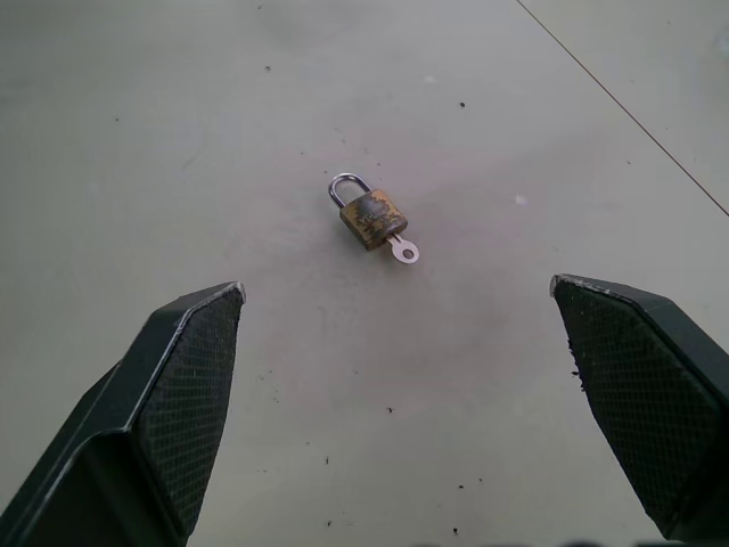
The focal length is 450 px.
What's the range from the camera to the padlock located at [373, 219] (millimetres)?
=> 214 millimeters
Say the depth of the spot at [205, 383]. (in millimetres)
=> 77 millimeters
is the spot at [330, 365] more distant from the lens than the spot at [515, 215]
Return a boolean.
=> False
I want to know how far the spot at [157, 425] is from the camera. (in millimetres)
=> 61 millimeters
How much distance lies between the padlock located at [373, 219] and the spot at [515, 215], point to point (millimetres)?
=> 77 millimeters
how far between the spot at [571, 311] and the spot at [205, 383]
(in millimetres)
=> 75 millimeters
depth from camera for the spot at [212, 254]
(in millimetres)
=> 212 millimeters
